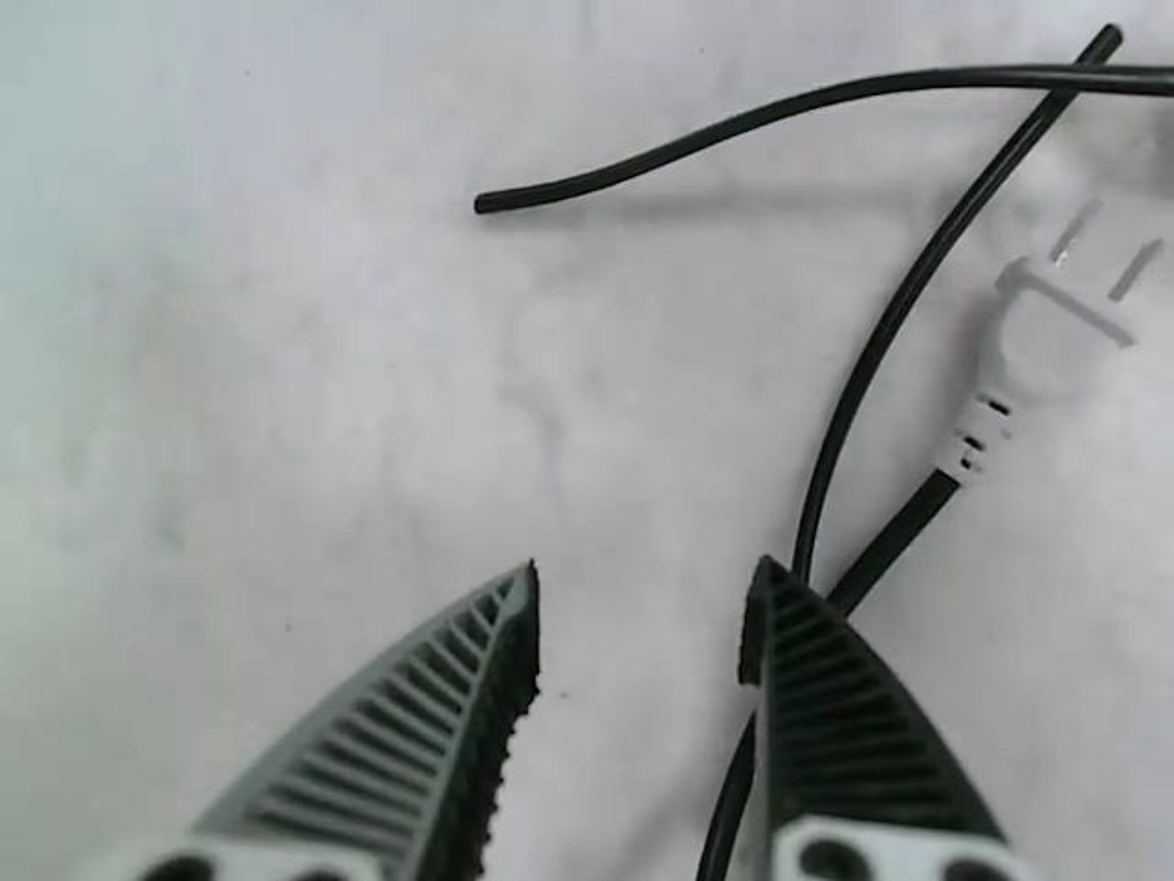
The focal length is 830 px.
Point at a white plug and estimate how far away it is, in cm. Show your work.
Position in the image: (1053, 331)
Edge pixels: (997, 307), (1088, 390)
Size in the image = √((1088 − 997)² + (390 − 307)²) = 123 px
Physical size ≈ 2.1 cm
Distance = focal length × physical size / size in the image = 830 × 2.1 / 123 = 14.2 cm
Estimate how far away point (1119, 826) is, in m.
0.14
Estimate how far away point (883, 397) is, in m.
0.15
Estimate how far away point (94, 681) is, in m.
0.18
